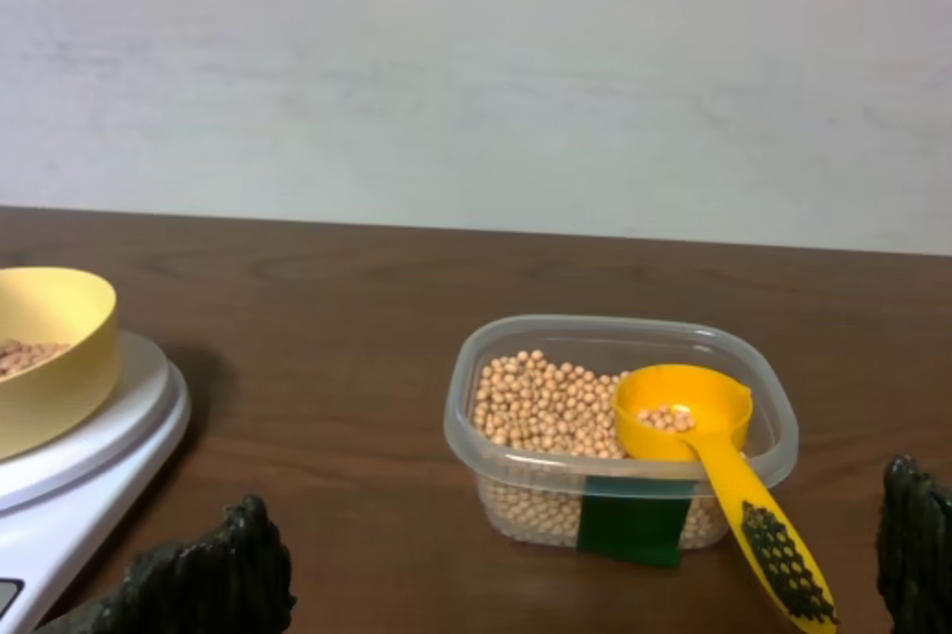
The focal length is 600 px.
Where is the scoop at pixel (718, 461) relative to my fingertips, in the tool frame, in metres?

0.061 metres to the right, then 0.075 metres down, then 0.123 metres forward

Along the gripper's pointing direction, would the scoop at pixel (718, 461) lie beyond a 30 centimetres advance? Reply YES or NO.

NO

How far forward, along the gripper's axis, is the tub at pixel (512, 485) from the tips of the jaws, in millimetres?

123 millimetres

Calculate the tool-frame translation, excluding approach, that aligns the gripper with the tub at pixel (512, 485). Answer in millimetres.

20 millimetres to the left, then 87 millimetres down

